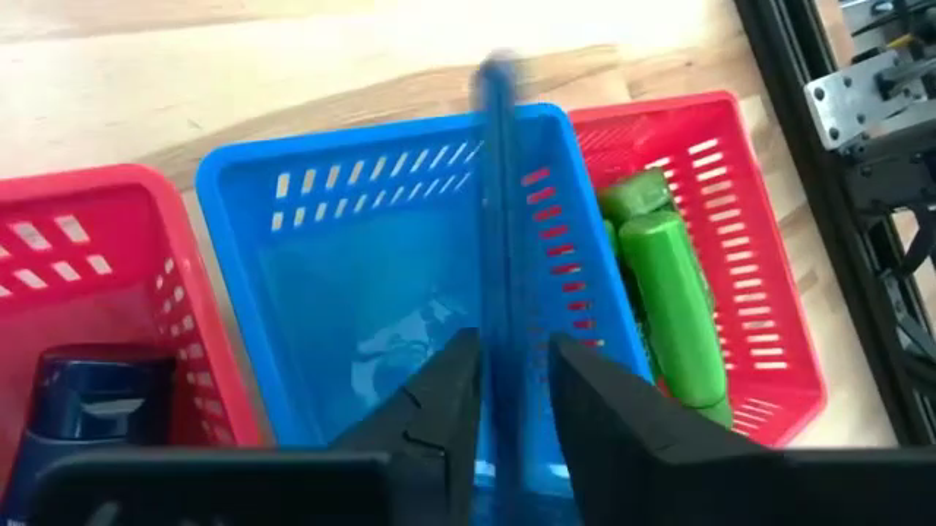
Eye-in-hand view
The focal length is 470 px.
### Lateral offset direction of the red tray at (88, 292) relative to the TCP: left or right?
Left, no doubt.

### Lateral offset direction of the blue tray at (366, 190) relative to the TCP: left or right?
Left, no doubt.

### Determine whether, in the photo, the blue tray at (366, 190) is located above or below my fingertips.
In the photo, the blue tray at (366, 190) is above the fingertips.

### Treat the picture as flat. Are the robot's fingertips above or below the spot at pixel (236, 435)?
The robot's fingertips appear above the spot at pixel (236, 435) in the picture.

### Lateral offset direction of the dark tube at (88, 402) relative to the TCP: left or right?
Left, no doubt.

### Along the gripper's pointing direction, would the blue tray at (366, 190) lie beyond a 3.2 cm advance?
yes

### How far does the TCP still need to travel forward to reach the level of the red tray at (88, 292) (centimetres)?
I'd say 3 cm.

